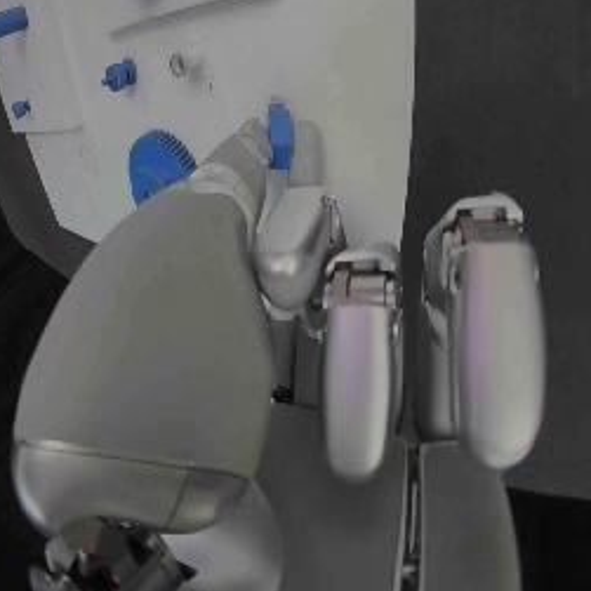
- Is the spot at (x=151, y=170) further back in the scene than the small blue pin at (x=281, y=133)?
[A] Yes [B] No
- A
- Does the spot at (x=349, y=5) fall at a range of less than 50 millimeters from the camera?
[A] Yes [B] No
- B
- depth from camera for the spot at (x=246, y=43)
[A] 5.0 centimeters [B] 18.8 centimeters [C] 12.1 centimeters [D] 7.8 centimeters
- C
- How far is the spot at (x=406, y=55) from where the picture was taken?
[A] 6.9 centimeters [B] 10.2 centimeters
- B
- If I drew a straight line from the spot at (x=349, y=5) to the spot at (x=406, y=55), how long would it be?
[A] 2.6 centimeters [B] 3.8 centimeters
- A
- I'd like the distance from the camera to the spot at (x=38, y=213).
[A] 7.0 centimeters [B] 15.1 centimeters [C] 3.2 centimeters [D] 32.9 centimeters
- D
